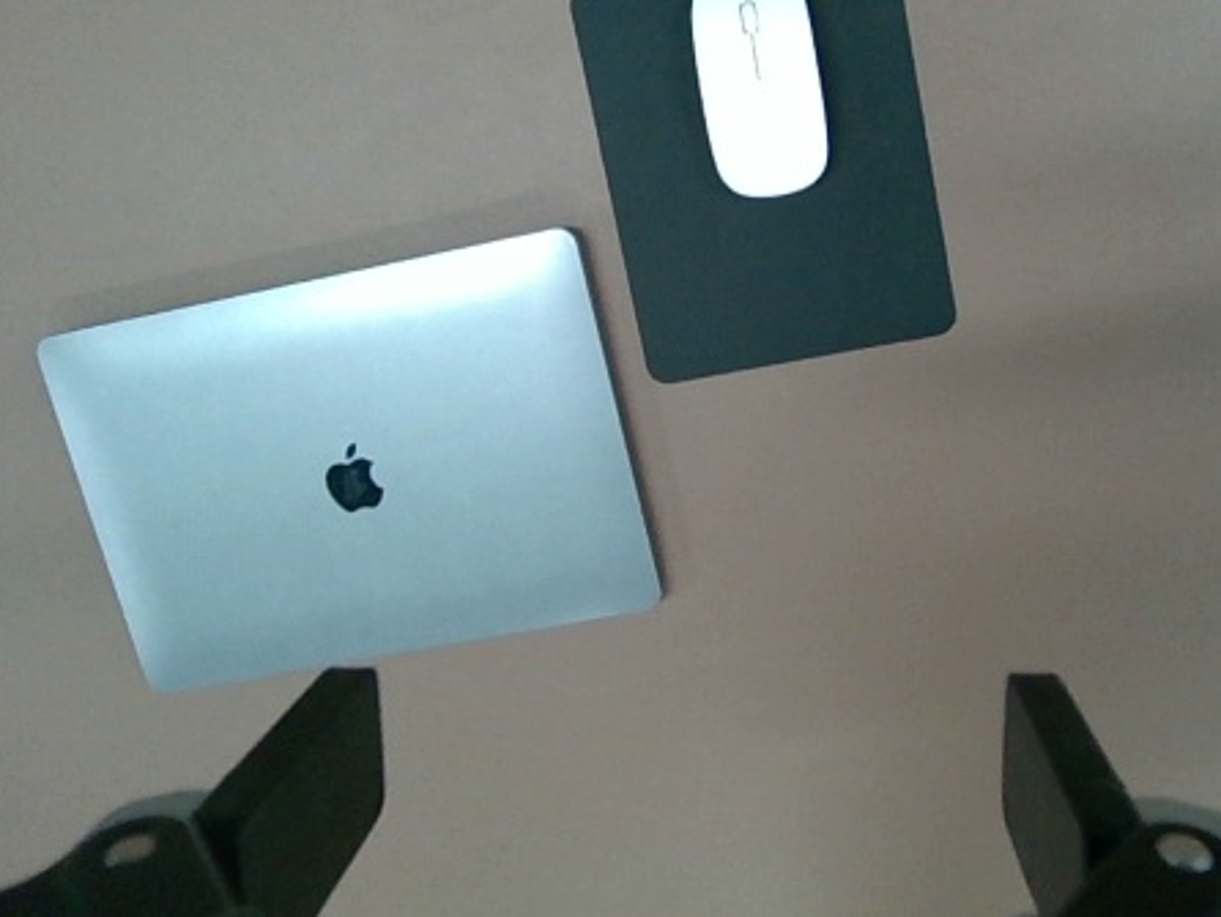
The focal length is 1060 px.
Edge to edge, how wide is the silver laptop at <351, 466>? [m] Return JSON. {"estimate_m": 0.211}
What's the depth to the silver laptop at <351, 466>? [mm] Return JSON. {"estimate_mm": 573}
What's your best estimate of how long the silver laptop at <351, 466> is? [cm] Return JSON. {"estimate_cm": 30.3}
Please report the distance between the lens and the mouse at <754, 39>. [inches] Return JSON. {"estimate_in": 20.1}
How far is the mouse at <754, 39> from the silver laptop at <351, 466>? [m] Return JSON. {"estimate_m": 0.312}
